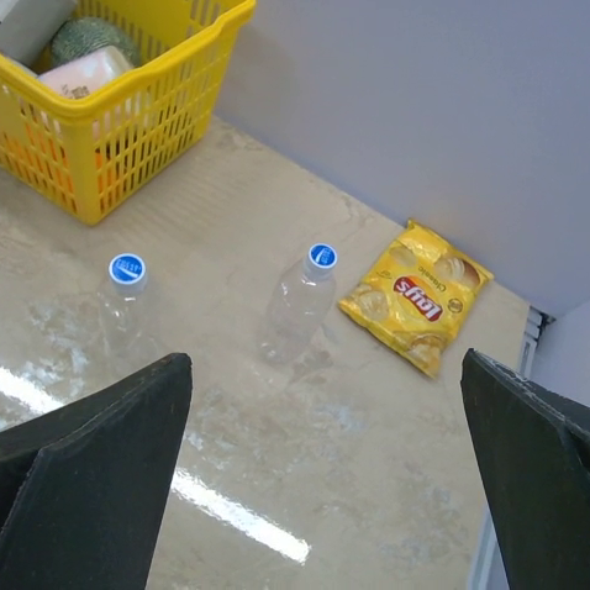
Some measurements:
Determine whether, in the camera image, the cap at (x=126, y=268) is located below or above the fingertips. Above
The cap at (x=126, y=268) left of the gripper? Yes
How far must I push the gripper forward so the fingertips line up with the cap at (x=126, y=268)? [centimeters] 20.2
